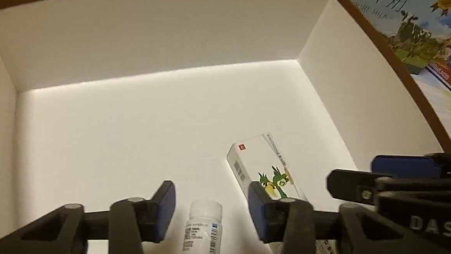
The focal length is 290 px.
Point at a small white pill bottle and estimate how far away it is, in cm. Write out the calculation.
Position in the image: (202, 232)
Endpoints: (184, 230), (222, 234)
Span in pixels = √((222 - 184)² + (234 - 230)²) = 38 px
True span ≈ 2.8 cm
Depth = focal length × true span / span in pixels = 290 × 2.8 / 38 = 21.4 cm
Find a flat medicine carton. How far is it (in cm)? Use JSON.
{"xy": [265, 172], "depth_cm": 23.2}
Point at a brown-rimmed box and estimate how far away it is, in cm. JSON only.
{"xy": [159, 38], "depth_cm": 26.2}
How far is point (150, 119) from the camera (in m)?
0.269
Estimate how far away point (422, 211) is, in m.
0.093
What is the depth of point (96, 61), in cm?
25.9
